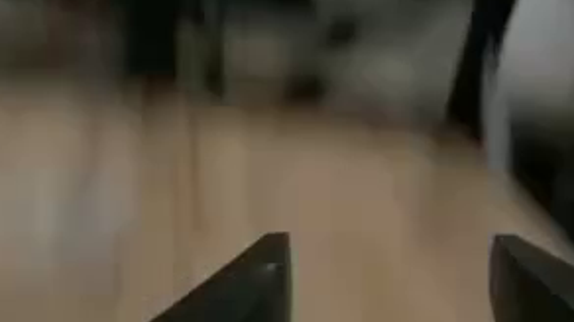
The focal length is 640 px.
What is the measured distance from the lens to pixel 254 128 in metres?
0.635

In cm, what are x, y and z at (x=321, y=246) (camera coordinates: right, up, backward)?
(2.6, -6.2, -46.6)

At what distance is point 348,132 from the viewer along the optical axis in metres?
0.679

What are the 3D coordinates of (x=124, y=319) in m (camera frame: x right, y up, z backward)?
(-0.089, -0.088, -0.363)

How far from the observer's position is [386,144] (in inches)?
26.16

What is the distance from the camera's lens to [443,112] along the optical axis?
31.42 inches

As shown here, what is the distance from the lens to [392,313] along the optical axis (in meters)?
0.410

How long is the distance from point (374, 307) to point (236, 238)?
10.9 cm

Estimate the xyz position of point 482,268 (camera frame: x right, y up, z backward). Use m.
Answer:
(0.150, -0.082, -0.478)

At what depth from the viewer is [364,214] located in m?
0.522

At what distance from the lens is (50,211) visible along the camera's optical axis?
0.441m

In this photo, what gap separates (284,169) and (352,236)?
108 millimetres

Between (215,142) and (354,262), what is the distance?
0.649ft

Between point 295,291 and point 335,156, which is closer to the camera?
point 295,291

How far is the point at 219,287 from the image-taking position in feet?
0.281

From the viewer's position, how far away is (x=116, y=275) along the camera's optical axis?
15.54 inches

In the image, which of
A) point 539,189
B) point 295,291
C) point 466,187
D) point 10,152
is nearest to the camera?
point 295,291

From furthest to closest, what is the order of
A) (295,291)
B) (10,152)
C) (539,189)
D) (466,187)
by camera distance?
(539,189) > (466,187) > (10,152) > (295,291)

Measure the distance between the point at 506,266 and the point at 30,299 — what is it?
323mm

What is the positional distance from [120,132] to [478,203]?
33.1 centimetres

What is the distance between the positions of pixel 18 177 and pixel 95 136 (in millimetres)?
94

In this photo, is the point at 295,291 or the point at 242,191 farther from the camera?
the point at 242,191

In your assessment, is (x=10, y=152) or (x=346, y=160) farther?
(x=346, y=160)
